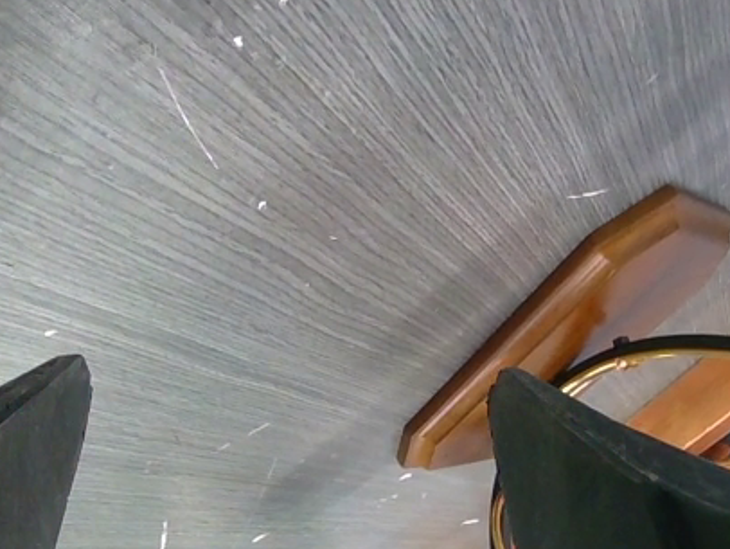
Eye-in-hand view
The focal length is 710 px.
- Depth check: is the surface at (x=331, y=157) in front of the surface at (x=220, y=522) from the camera's point of view?
- yes
- Depth check: is the surface at (x=612, y=393) in front of the surface at (x=365, y=220) from the camera's point of view?
- no
- Depth check: is the surface at (x=723, y=186) in front of the surface at (x=268, y=4) from the camera's point of view?
- no
- What distance is there between the surface at (x=619, y=373) and the surface at (x=331, y=157)? Don't use digits.
- forty centimetres
- Estimate the camera's range to the surface at (x=619, y=373). Don't use digits.
- fifty-four centimetres
- How far apart, point to point, are the surface at (x=723, y=186) and the surface at (x=268, y=4)? Don't use digits.
- thirty centimetres
